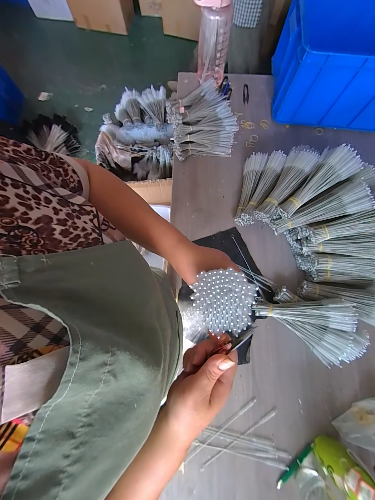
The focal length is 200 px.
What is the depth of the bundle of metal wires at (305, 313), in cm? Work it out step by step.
Endpoints: (254, 303), (357, 322)
Actual size ~ 28.4 cm
Size in pixels = sqrt((357 - 254)**2 + (322 - 303)**2) = 105 px
Depth = focal length * actual size / size in pixels = 200 * 28.4 / 105 = 54.1 cm
